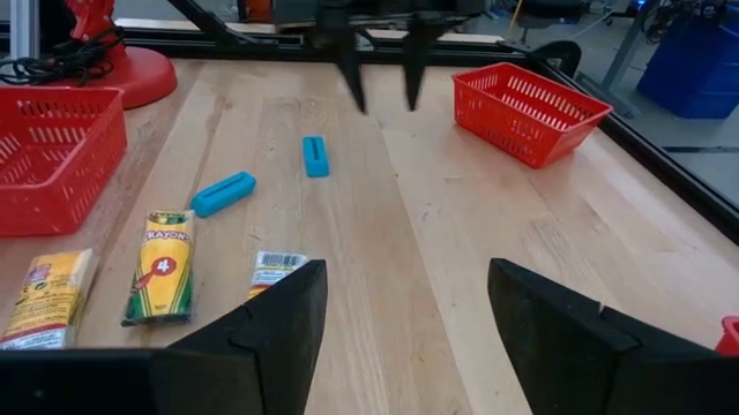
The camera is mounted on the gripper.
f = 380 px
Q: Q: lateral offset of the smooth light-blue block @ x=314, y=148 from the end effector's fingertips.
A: 7.0 centimetres to the left.
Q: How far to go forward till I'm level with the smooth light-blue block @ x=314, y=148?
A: ~28.7 centimetres.
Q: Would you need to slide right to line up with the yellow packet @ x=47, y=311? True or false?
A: False.
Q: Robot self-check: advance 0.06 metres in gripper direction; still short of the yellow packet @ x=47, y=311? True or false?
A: True.
